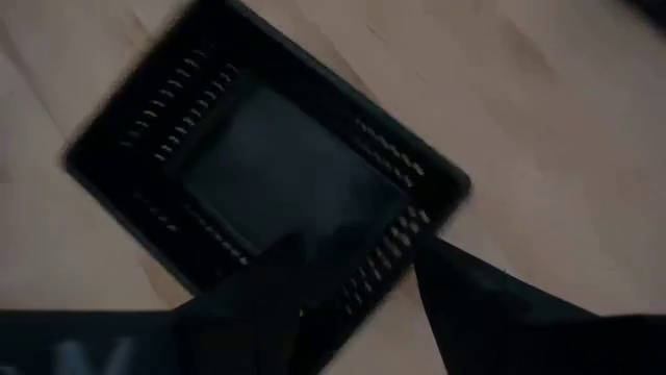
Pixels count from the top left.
1. Find the distance between the spot at pixel (319,242) and the camera. Report lengths in m. Answer in JSON.
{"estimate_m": 0.210}
2. Would the spot at pixel (143,255) be more than 0.1 meters from the camera in this shot? Answer in JSON.
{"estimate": true}
3. Depth of the spot at pixel (259,158) from the viewer, in m? Answer in JSON.
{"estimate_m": 0.222}
4. How far off is the spot at pixel (258,147) from the spot at pixel (143,255), in m? Answer in JSON.
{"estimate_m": 0.105}
5. which one is more distant the spot at pixel (508,147) or the spot at pixel (59,155)
Answer in JSON.
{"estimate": "spot at pixel (59,155)"}
6. I'm checking: the spot at pixel (22,263) further than 0.45 meters from the camera? Answer in JSON.
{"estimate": false}
